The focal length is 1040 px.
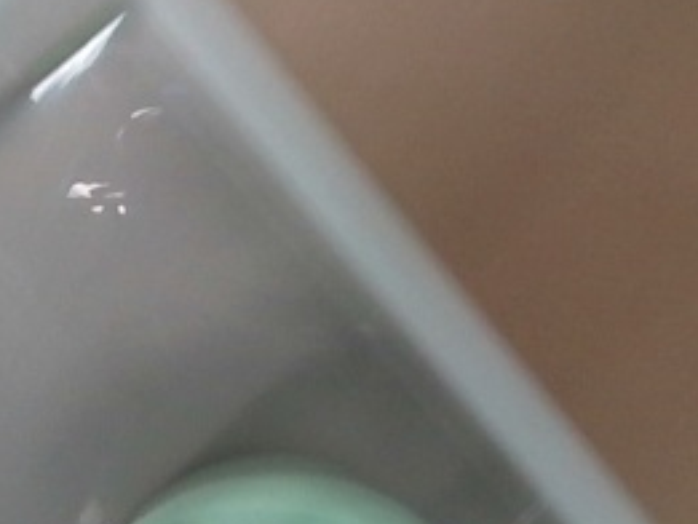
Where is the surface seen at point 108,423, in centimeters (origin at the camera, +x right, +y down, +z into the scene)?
(-7.3, 4.9, 31.7)

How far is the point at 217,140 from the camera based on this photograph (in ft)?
0.990

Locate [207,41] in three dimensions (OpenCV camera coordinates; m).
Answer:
(-0.041, -0.064, 0.295)

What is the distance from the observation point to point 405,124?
307 millimetres

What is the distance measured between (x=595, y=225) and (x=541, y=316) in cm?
3.3

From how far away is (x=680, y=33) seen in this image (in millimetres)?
313

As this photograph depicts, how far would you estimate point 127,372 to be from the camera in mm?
314

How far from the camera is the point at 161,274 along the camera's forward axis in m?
0.308

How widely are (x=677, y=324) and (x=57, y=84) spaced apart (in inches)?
8.04

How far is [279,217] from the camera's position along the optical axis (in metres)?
0.309

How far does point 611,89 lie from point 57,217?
170 mm

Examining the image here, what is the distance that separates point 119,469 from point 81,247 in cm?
7.0

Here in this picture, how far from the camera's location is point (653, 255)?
1.071 ft

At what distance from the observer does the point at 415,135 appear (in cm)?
30.8

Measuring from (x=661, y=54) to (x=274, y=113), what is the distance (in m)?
0.119

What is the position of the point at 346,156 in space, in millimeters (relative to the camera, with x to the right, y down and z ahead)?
(-1, -32, 307)

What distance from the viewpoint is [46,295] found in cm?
30.5
